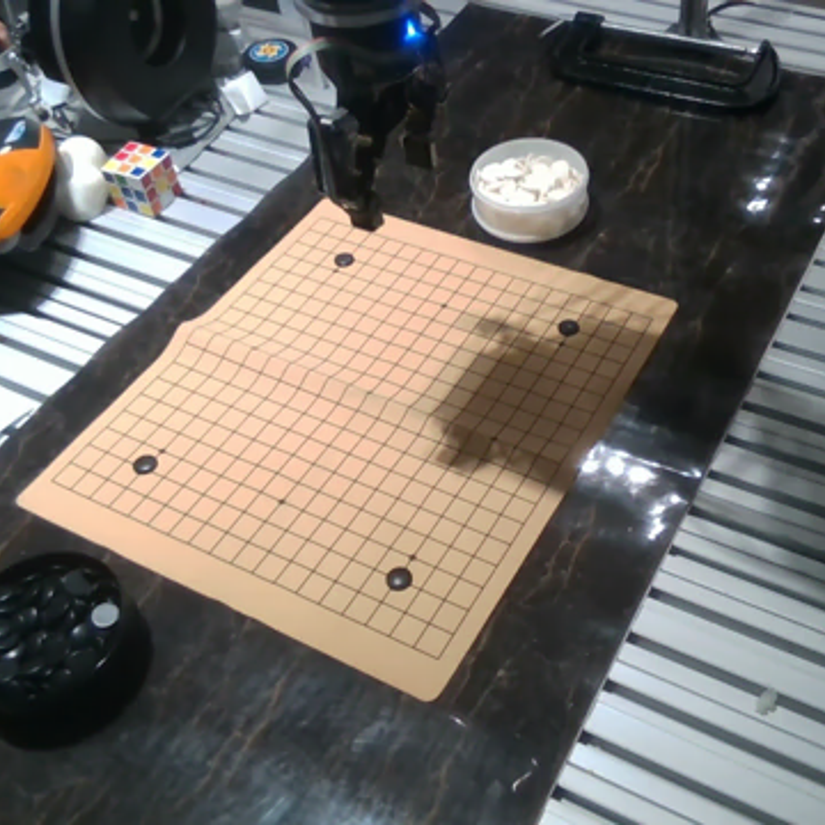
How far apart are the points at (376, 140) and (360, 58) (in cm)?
6.5
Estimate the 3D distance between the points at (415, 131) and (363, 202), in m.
0.09
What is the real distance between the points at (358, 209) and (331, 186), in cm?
3.4
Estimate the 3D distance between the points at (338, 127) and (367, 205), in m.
0.08
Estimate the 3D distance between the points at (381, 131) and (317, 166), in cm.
5.3
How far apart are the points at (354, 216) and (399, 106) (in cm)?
8.8
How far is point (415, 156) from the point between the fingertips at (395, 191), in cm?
4.2
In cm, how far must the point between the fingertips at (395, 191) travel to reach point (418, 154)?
4.2
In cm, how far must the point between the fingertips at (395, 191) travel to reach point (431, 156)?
4.4
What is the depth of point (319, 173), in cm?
75.3
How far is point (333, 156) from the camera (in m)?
0.74
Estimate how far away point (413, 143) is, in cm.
85.1
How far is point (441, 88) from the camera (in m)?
0.83
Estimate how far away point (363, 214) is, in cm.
79.4
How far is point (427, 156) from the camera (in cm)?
85.5
